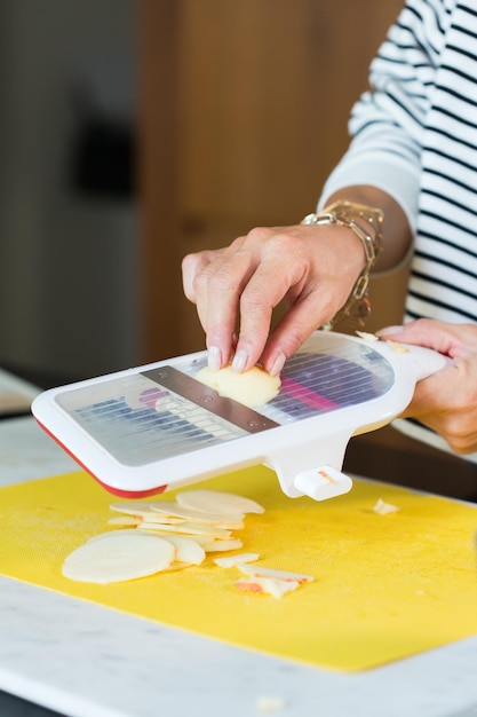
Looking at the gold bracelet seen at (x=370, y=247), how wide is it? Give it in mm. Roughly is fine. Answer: 62
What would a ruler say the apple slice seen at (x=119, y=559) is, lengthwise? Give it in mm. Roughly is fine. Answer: 70
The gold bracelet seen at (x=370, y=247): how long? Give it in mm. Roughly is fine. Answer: 92
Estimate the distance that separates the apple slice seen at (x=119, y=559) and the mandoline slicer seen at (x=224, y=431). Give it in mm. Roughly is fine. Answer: 102
